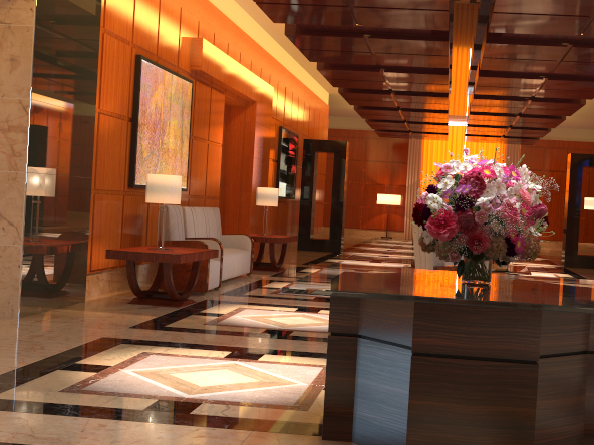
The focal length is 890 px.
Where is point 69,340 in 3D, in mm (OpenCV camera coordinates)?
(-1617, 843, 6540)

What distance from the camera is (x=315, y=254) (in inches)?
743

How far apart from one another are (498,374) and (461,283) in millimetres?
706

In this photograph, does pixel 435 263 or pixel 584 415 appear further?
pixel 435 263

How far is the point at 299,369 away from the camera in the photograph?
5801mm

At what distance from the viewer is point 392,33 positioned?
11547mm

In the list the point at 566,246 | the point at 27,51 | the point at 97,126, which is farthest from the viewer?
the point at 566,246

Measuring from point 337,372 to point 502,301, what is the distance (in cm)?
97

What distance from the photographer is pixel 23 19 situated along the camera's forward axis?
745 centimetres

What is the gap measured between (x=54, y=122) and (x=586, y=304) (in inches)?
221

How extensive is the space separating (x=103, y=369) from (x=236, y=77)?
8726mm

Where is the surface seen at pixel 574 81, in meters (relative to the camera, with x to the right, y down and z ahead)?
(4.46, -2.27, 13.96)

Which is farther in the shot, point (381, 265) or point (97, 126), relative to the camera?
point (381, 265)

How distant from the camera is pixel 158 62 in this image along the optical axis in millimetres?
10582

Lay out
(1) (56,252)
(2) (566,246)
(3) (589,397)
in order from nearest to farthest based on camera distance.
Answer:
1. (3) (589,397)
2. (1) (56,252)
3. (2) (566,246)

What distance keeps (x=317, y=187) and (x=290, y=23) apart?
12.8m

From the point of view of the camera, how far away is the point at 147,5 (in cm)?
1014

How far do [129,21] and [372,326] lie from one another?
6564 millimetres

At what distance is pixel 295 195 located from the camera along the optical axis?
66.8ft

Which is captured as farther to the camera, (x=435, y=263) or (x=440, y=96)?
(x=440, y=96)

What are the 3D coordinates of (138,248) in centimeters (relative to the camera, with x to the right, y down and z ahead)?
(-156, 25, 900)

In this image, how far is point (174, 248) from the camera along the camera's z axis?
931cm

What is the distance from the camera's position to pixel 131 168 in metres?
9.88
